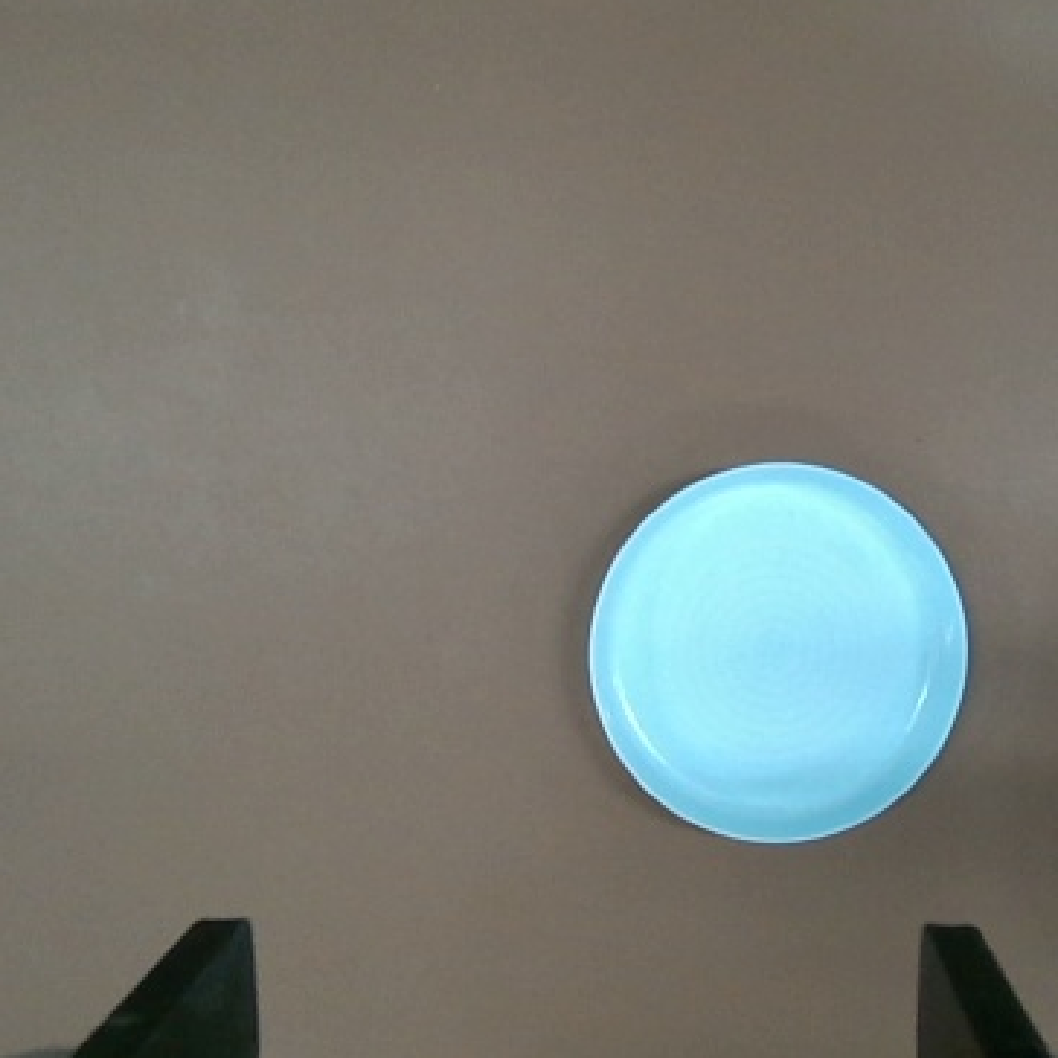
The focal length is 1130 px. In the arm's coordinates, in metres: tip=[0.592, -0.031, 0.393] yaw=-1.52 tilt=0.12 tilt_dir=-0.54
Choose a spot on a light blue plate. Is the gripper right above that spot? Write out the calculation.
Light blue plate: at (780, 649)
Spot straight below the gripper: (585, 696)
Offset right in the image ≈ 0.098 m
Offset up in the image ≈ 0.022 m
Image right, in the arm's axes = (cos(yaw), sin(yaw)) = (cos(-1.52), sin(-1.52)) = (0.051, -0.999)
Image up, in the arm's axes = (-sin(yaw), cos(yaw)) = (0.999, 0.051)
Move = offset right * image right + offset up * image up = 0.098 * (0.051, -0.999) + 0.022 * (0.999, 0.051) = (0.027, -0.097) m
Target = tip + move = (0.592, -0.031) + (0.027, -0.097) = (0.619, -0.128) m
Distance to move = sqrt(0.027^2 + (-0.097)^2) = 0.101 m
Lined up (within 0.02 m)? 0.101 >= 0.02, so no
